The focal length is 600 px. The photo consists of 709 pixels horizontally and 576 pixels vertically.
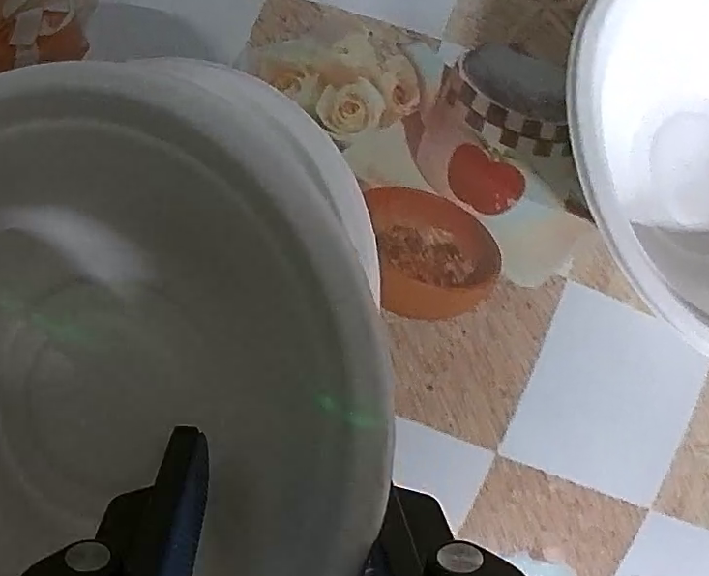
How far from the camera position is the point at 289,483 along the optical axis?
0.356 feet

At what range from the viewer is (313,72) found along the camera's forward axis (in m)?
0.20

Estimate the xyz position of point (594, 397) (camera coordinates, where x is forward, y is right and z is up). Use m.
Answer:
(0.187, 0.081, -0.036)

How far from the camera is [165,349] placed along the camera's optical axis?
12.5 cm

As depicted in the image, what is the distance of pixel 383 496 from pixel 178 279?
62 mm

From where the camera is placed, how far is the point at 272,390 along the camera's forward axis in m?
0.11

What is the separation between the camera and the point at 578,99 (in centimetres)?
14.4

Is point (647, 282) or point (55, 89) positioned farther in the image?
point (647, 282)

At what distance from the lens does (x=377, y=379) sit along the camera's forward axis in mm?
87

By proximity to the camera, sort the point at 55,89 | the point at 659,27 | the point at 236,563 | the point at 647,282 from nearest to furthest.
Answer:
the point at 55,89 → the point at 236,563 → the point at 647,282 → the point at 659,27

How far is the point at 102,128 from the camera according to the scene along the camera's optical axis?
98 millimetres

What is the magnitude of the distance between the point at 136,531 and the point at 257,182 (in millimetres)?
57

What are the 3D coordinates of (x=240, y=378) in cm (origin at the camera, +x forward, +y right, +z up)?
(11.8, -2.3, -1.8)

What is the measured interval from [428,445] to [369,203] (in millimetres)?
81

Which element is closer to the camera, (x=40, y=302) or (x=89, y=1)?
(x=40, y=302)

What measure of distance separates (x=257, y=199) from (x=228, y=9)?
13.8 cm

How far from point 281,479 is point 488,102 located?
0.458ft

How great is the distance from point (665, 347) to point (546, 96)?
0.09 meters

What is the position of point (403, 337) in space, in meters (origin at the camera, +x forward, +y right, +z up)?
(0.192, 0.016, -0.016)

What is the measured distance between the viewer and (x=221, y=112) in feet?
0.30

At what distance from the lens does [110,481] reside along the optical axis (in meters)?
0.13

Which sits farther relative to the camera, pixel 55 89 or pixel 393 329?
pixel 393 329

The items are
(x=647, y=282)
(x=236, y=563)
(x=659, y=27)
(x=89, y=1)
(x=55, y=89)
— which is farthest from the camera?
(x=89, y=1)
